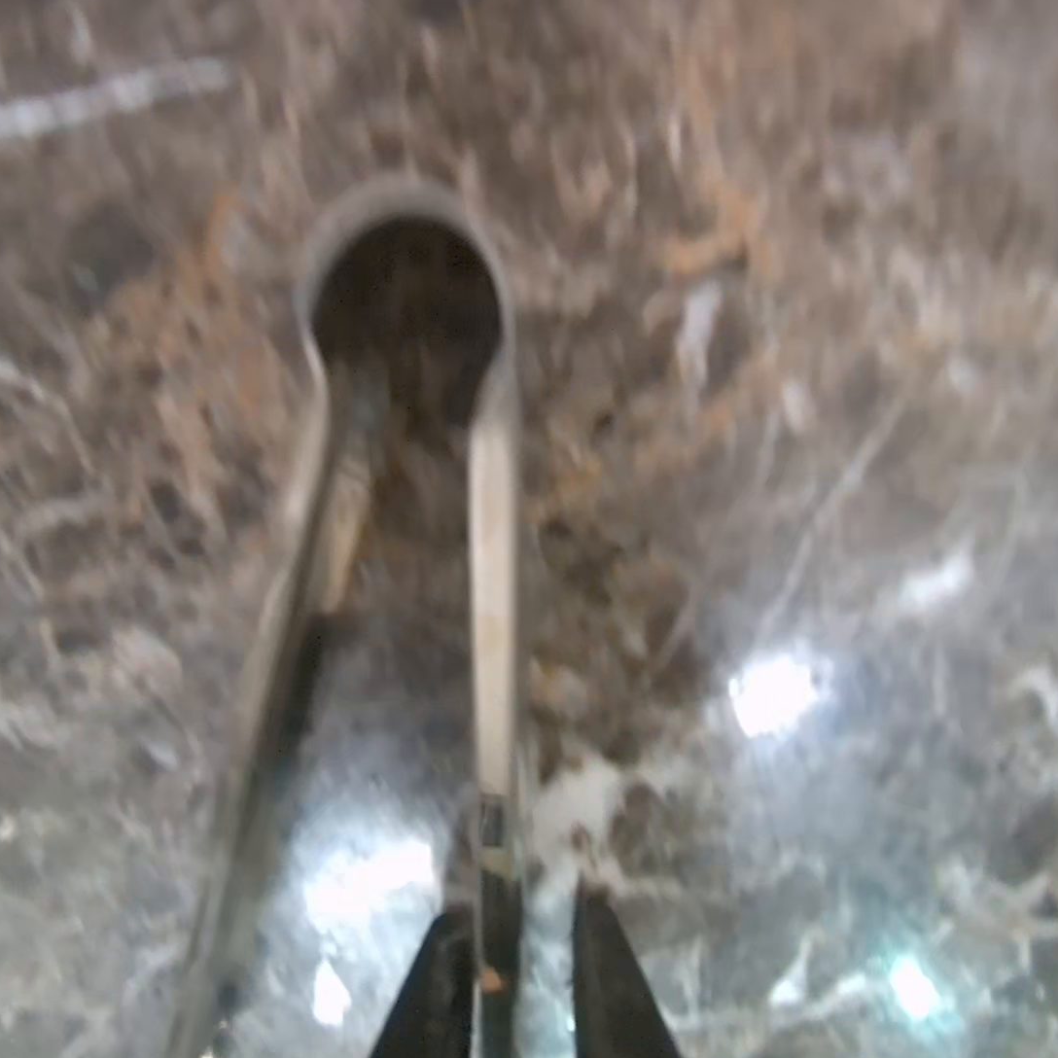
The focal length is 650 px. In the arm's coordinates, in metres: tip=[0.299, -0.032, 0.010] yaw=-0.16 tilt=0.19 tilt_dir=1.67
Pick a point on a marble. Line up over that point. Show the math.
Marble: pixel (987, 288)
Spot straight below the gripper: (525, 937)
Error right in the picture ≈ 0.049 m
Error up in the picture ≈ 0.084 m
Picture right, in the arm's axes = (cos(yaw), sin(yaw)) = (cos(-0.16), sin(-0.16)) = (0.987, -0.159)
Picture up, in the arm's axes = (-sin(yaw), cos(yaw)) = (0.159, 0.987)
Move = error right × picture right + error up × picture up = 0.049 × (0.987, -0.159) + 0.084 × (0.159, 0.987) = (0.062, 0.075) m
Goal = tip + move = (0.299, -0.032) + (0.062, 0.075) = (0.361, 0.043) m
Distance to move = √(0.062² + 0.075²) = 0.097 m
Lined up before the move (within 0.02 m)? 0.097 ≥ 0.02, so no
